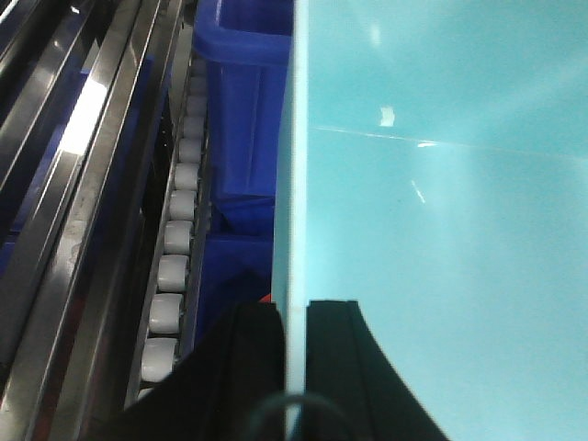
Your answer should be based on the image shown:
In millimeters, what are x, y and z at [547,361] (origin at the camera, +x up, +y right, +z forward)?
(-75, 123, 212)

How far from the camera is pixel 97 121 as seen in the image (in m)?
0.459

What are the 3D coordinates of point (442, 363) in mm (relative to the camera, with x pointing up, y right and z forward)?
(-73, 71, 204)

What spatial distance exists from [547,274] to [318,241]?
115 mm

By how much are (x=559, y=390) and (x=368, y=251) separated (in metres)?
0.105

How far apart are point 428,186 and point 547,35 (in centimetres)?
8.6

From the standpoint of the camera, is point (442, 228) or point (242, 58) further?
point (242, 58)

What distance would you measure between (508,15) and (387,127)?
73mm

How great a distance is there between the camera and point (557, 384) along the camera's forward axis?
0.208m

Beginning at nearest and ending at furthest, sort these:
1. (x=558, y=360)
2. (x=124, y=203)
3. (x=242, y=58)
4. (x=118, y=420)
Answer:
(x=118, y=420), (x=558, y=360), (x=242, y=58), (x=124, y=203)

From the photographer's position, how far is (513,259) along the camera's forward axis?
0.227m

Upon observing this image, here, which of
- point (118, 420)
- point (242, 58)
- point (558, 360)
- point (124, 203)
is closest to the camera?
point (118, 420)

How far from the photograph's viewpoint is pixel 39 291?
1.120 feet

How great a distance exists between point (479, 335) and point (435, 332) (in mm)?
21

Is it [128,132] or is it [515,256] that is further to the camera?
[128,132]

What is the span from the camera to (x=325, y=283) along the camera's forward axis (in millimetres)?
217

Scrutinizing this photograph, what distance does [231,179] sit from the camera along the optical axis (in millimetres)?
478

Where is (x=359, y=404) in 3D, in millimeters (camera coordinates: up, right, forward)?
(-33, 12, 74)

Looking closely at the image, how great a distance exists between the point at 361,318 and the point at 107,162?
37.7 cm

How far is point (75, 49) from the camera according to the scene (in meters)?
0.539

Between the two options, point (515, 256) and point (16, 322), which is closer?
point (515, 256)

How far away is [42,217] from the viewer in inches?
14.88

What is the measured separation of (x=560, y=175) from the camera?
0.828 feet
